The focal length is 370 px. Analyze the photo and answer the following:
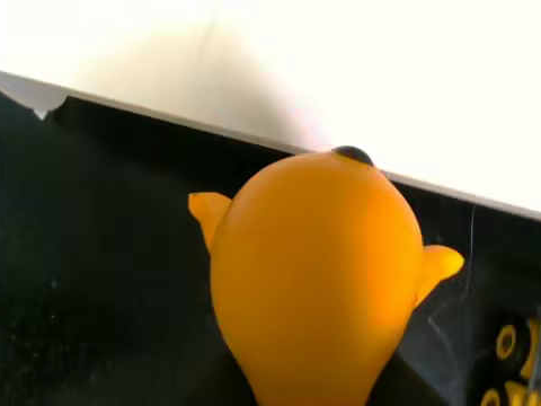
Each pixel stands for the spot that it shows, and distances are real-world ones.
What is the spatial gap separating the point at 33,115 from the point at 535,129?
16.07 inches

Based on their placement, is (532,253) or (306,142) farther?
(532,253)

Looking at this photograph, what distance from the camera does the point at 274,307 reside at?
70 millimetres

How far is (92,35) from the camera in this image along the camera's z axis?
0.25 meters

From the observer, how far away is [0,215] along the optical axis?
329mm

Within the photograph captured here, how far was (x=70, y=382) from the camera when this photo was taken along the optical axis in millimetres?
280

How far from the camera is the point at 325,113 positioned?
210 mm

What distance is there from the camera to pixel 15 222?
32.5cm

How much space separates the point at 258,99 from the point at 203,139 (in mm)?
120

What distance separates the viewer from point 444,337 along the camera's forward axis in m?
0.25

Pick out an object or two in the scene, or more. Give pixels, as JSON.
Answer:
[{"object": "rounded orange toy", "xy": [312, 281]}]

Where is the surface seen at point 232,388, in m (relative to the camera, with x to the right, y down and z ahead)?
(-0.006, 0.032, 0.062)

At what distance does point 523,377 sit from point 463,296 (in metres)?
0.06

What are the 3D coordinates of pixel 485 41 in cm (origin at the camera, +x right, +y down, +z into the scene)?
(12.6, -9.5, 20.7)

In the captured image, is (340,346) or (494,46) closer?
(340,346)

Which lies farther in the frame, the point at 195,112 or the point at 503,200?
the point at 195,112

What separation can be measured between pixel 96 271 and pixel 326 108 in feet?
0.74

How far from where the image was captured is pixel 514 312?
25.3 centimetres
